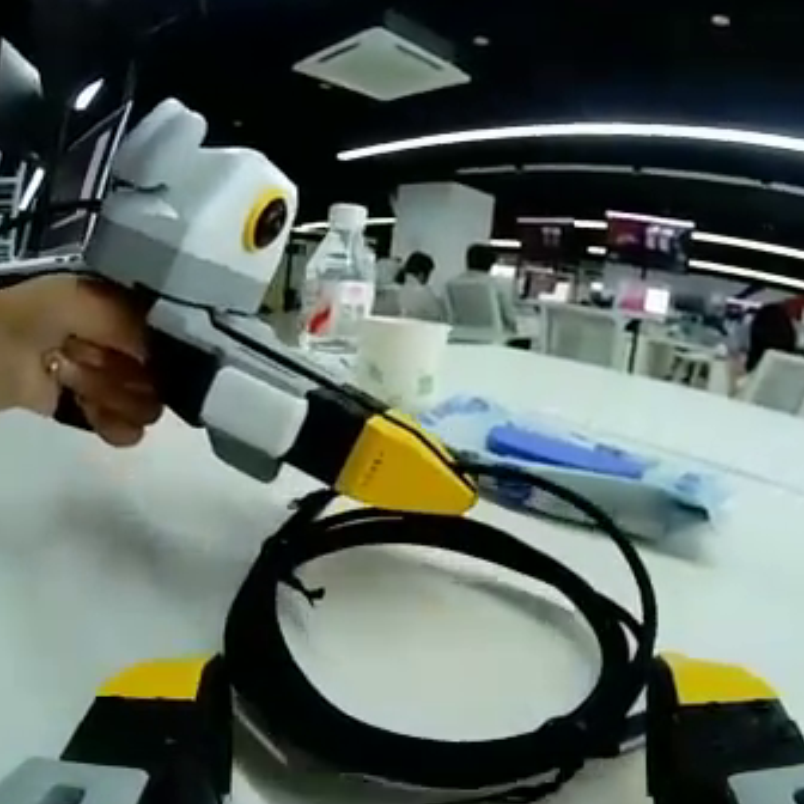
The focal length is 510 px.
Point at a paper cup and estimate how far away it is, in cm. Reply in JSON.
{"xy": [400, 350], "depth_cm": 38.1}
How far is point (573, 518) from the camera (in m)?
0.270
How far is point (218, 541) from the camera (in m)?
0.205
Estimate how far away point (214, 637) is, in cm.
14.5
